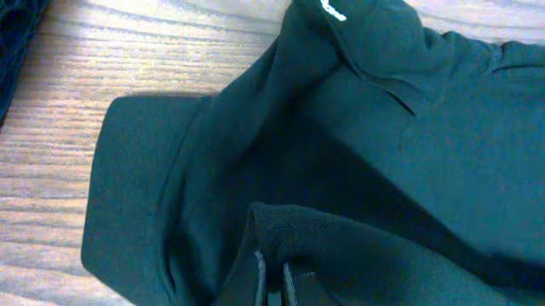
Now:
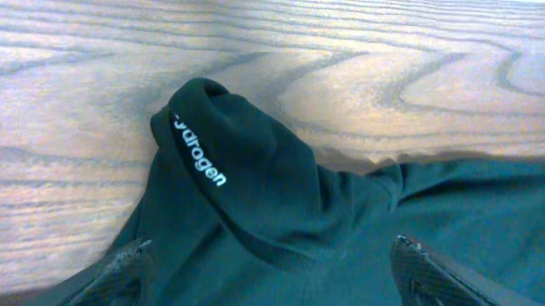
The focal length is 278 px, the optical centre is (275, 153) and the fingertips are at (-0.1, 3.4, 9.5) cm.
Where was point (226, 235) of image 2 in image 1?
[343, 70]
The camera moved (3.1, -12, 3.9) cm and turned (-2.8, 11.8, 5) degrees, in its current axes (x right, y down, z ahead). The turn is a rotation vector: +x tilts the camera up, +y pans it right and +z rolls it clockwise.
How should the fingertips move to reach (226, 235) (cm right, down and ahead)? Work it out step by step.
Same point in image 1: (343, 70)
Lens distortion: small
Without the rotation = (343, 70) rotated by (2.8, -11.8, -5) degrees = (277, 54)
Parallax in y = 54 − 235 = -181 px
Pixels from centre = 54 − 153 = -99 px
Depth = (focal length × move down − pixels from centre × move ahead) ÷ parallax = (278 × (-12) − (-99) × 3.9) ÷ (-181) = (-3336 − (-386.1)) ÷ (-181) = -2949.9 ÷ (-181) = 16.3 cm
Right of the camera = (x − centre x) × depth ÷ focal length = (226 − 275) × 16.3 ÷ 278 = -2.9 cm
Down from the camera = (y − centre y) × depth ÷ focal length = (235 − 153) × 16.3 ÷ 278 = 4.8 cm
Offset = (right, down, depth) − fingertips = (-2.9, 4.8, 16.3) − (-0.1, 3.4, 9.5) = (-2.8, 1.4, 6.8) cm
Is that point where the fingertips would close? no
